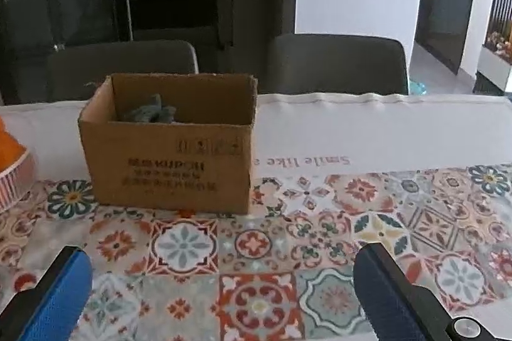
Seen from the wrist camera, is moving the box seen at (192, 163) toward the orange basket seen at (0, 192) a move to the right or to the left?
left
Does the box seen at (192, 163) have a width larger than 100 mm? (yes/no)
yes
